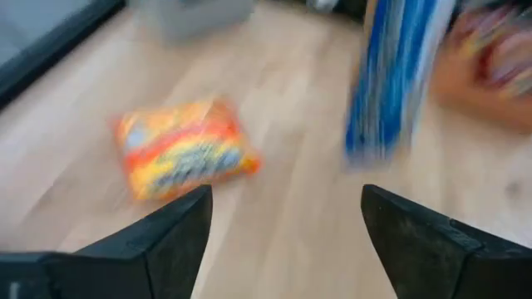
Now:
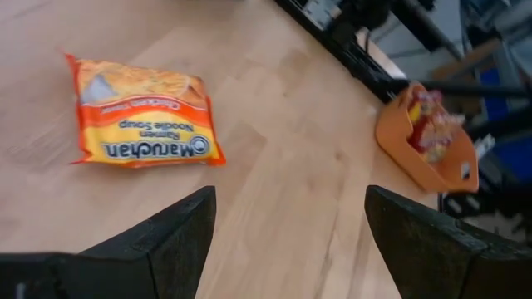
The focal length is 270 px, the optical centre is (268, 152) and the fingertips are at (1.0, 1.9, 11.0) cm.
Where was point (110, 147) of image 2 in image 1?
[152, 183]
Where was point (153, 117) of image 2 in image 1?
[181, 148]
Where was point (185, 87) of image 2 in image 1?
[206, 113]
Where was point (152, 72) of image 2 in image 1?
[174, 110]
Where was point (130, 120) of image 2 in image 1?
[164, 156]
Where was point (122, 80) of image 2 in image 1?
[151, 125]
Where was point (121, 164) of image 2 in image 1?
[164, 195]
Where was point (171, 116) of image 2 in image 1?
[197, 142]
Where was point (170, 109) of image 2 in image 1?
[195, 136]
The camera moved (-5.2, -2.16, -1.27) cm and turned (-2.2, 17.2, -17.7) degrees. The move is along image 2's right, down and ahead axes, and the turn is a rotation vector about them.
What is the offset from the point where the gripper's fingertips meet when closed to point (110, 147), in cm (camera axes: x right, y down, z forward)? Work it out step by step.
Match in image 1: (152, 183)
Lens distortion: small
Without the rotation = (152, 183) rotated by (2.2, -17.2, 17.7) degrees = (36, 119)
Shift in x = 36 - 110 = -74 px
Pixels from centre = 36 - 268 = -232 px
Depth = (focal length * move right - pixels from centre * move ahead) / shift = (270 * (-5.2) - (-232) * (-1.27)) / (-74) = (-1404 - 294.64) / (-74) = -1698.64 / (-74) = 23.0 cm
Right of the camera = (x - centre x) * depth / focal length = (110 - 268) * 23.0 / 270 = -13.5 cm
Down from the camera = (y - centre y) * depth / focal length = (147 - 152) * 23.0 / 270 = -0.4 cm
From the fingertips = (right, down, depth) - fingertips = (-13.5, -0.4, 23.0) - (1.0, 1.9, 11.0) = (-14.5, -2.3, 12.0) cm
Would the fingertips close on that exact spot? no
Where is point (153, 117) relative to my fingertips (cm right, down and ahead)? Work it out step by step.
Match in image 1: (181, 148)
Lens distortion: small
Without the rotation = (181, 148) rotated by (2.2, -17.2, 17.7) degrees = (88, 92)
Shift in x = 88 - 153 = -65 px
Pixels from centre = 88 - 268 = -180 px
Depth = (focal length * move right - pixels from centre * move ahead) / shift = (270 * (-5.2) - (-180) * (-1.27)) / (-65) = (-1404 - 228.6) / (-65) = -1632.6 / (-65) = 25.1 cm
Right of the camera = (x - centre x) * depth / focal length = (153 - 268) * 25.1 / 270 = -10.7 cm
Down from the camera = (y - centre y) * depth / focal length = (117 - 152) * 25.1 / 270 = -3.3 cm
From the fingertips = (right, down, depth) - fingertips = (-10.7, -3.3, 25.1) - (1.0, 1.9, 11.0) = (-11.7, -5.2, 14.1) cm
Would the fingertips close on that exact spot? no
